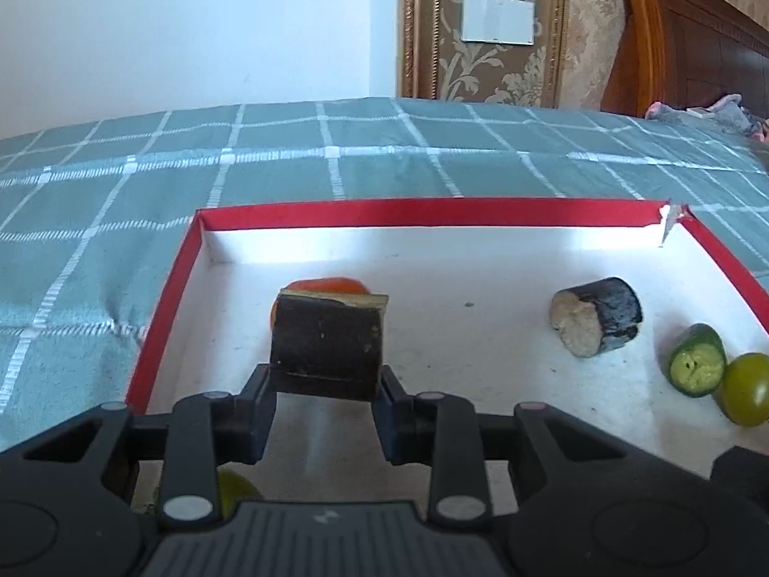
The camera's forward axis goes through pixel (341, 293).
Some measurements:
- Where would the dark cut fruit chunk be in the camera's coordinate system (x right, y down, z forward)? Give x, y, z in millimetres.
= (1, 24, 132)
